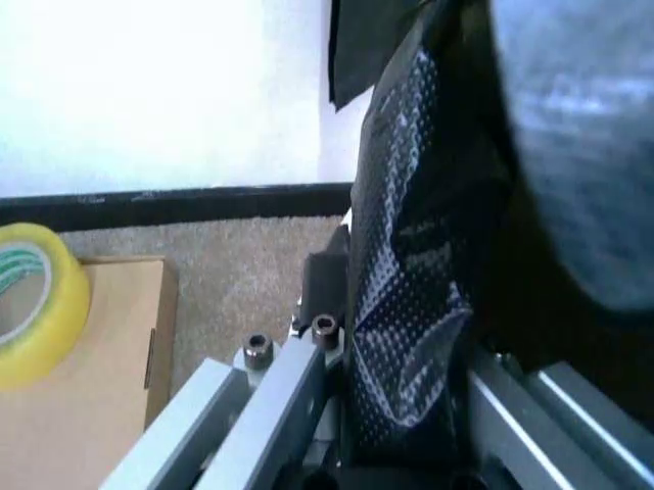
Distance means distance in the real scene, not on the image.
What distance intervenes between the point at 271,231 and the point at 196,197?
110 mm

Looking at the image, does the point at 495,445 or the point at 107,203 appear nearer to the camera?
the point at 495,445

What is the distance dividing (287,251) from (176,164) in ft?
0.56

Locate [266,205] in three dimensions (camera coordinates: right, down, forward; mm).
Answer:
(-86, -44, 485)

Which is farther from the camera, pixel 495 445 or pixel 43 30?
pixel 43 30

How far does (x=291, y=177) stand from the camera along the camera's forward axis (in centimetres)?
45.9

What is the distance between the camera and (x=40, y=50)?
297 mm

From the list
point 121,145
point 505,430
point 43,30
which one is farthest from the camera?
point 121,145

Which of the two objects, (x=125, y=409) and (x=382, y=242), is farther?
(x=125, y=409)

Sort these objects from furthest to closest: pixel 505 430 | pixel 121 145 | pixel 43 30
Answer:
pixel 121 145 > pixel 43 30 > pixel 505 430

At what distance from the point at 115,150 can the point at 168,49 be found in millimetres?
134

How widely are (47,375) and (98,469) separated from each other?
0.306 ft

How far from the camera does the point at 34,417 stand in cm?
31.0

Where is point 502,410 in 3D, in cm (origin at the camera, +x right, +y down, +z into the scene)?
(3.7, 2.6, 6.8)

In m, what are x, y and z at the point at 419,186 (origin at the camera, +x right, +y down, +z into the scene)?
(0.021, -0.010, 0.073)

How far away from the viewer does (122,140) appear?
0.37 m

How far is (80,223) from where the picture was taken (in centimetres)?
45.2

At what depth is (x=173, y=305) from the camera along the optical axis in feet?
1.38

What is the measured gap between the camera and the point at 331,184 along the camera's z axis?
0.48 meters

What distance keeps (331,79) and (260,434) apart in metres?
0.27

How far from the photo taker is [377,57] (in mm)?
295

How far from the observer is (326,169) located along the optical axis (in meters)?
0.46

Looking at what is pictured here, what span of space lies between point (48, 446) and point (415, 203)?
15.18 inches
